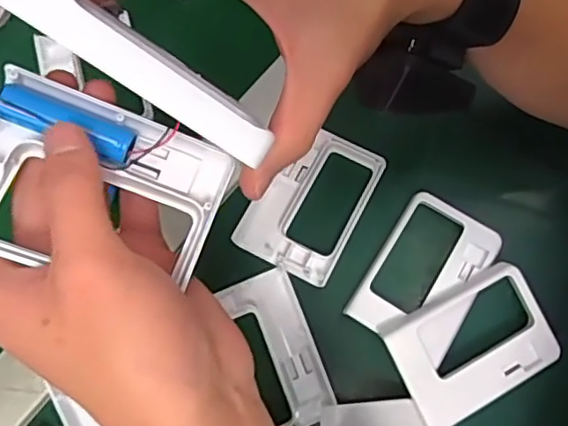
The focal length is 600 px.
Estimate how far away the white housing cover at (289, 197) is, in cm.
39.5
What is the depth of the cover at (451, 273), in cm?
37.3
